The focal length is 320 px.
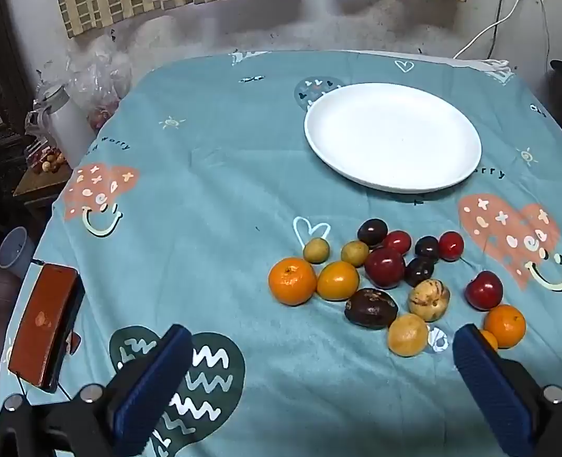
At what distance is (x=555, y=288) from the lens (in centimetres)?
26.7

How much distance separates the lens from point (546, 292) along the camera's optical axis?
0.877 ft

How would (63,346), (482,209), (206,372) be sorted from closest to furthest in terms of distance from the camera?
(206,372), (63,346), (482,209)

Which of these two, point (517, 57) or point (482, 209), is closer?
point (482, 209)

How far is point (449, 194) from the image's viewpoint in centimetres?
36.9

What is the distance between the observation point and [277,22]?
0.984 metres

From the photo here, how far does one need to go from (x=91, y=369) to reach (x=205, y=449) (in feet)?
0.501

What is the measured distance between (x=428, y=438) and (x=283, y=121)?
0.461 meters

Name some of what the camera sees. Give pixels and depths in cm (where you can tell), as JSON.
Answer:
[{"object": "reddish-brown oblong block", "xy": [43, 324]}, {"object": "round white plate", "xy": [392, 136], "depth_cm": 44.1}]

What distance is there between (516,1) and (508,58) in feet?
0.868

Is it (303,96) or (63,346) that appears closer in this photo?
(63,346)

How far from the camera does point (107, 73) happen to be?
41.16 inches

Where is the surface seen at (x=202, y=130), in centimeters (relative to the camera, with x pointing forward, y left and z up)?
(49.3, 12.9, 15.8)

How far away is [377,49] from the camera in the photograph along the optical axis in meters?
1.035

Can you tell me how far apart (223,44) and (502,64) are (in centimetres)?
94.6

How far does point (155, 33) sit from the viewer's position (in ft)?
3.303

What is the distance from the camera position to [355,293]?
29.3 centimetres

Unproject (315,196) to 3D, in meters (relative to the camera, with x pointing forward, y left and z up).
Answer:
(0.391, -0.042, 0.040)
